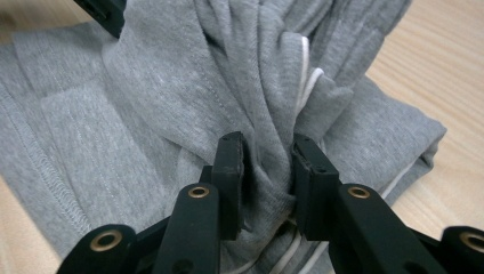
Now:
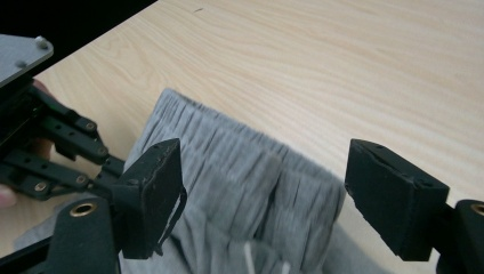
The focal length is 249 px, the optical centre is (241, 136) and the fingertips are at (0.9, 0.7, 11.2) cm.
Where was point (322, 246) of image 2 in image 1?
[368, 56]
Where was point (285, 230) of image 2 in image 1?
[329, 37]
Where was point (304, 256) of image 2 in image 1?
[343, 64]
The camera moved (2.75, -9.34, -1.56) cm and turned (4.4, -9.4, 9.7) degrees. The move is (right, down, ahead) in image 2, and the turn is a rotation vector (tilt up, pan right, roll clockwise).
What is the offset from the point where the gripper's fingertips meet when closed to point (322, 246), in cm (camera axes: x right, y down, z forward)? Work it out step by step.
Same point in image 1: (368, 56)
Lens distortion: small
With the camera's turn undone = (368, 56) rotated by (-4.4, 9.4, -9.7) degrees = (405, 45)
Disparity in y = 45 − 246 = -201 px
Pixels from centre = 45 − 136 = -91 px
Depth = (focal length × move down − pixels from centre × move ahead) ÷ disparity = (249 × (-9.34) − (-91) × (-1.56)) ÷ (-201) = (-2325.66 − 141.96) ÷ (-201) = -2467.62 ÷ (-201) = 12.3 cm
Right of the camera = (x − centre x) × depth ÷ focal length = (322 − 241) × 12.3 ÷ 249 = 4.0 cm
Down from the camera = (y − centre y) × depth ÷ focal length = (246 − 136) × 12.3 ÷ 249 = 5.4 cm
Offset = (right, down, depth) − fingertips = (4.0, 5.4, 12.3) − (0.9, 0.7, 11.2) = (3.1, 4.7, 1.1) cm
Would the fingertips close on that exact spot? no
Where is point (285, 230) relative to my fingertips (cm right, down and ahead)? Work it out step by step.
Same point in image 1: (329, 37)
Lens distortion: small
With the camera's turn undone = (329, 37) rotated by (-4.4, 9.4, -9.7) degrees = (357, 35)
Disparity in y = 35 − 230 = -195 px
Pixels from centre = 35 − 136 = -101 px
Depth = (focal length × move down − pixels from centre × move ahead) ÷ disparity = (249 × (-9.34) − (-101) × (-1.56)) ÷ (-195) = (-2325.66 − 157.56) ÷ (-195) = -2483.22 ÷ (-195) = 12.7 cm
Right of the camera = (x − centre x) × depth ÷ focal length = (285 − 241) × 12.7 ÷ 249 = 2.2 cm
Down from the camera = (y − centre y) × depth ÷ focal length = (230 − 136) × 12.7 ÷ 249 = 4.8 cm
Offset = (right, down, depth) − fingertips = (2.2, 4.8, 12.7) − (0.9, 0.7, 11.2) = (1.3, 4.1, 1.5) cm
Would the fingertips close on that exact spot? no
